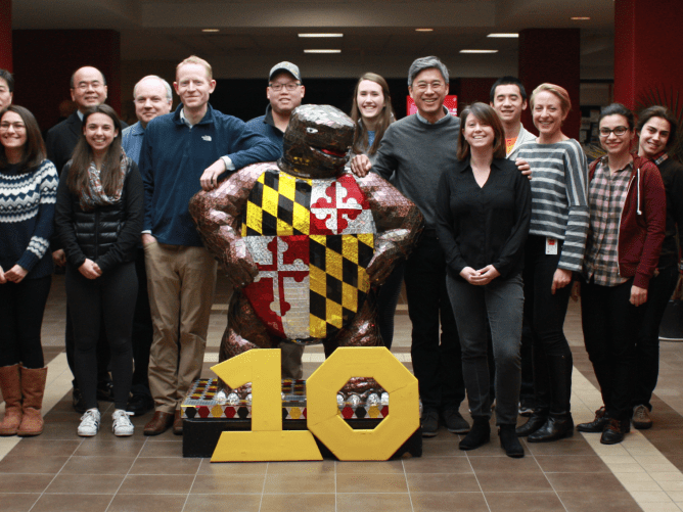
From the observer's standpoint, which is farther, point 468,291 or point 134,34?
point 134,34

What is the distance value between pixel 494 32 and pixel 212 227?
775 cm

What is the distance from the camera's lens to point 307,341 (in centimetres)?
352

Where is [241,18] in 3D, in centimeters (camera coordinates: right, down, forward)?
(-116, -275, 940)

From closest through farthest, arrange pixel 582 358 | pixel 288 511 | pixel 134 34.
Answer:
pixel 288 511, pixel 582 358, pixel 134 34

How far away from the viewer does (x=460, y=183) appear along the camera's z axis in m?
3.42

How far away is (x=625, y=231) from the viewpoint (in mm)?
3492

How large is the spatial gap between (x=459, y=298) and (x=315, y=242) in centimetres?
65

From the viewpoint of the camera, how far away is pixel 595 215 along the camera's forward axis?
11.6 feet

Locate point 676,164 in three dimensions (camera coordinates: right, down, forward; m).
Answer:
(1.55, -0.43, 3.77)

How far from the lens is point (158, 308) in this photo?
12.4 feet

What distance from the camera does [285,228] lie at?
11.1 ft

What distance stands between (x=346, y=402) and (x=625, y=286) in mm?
1303

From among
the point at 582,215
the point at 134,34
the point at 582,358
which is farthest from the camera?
the point at 134,34

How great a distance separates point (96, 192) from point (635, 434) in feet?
8.80

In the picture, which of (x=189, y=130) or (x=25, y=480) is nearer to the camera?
(x=25, y=480)

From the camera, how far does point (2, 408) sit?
4.14 meters

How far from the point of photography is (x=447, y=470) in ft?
10.7

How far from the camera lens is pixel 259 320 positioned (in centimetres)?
352

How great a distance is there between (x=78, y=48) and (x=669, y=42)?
659cm

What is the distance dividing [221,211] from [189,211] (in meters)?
0.20

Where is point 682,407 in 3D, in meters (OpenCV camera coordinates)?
(1.77, 0.79, 4.22)
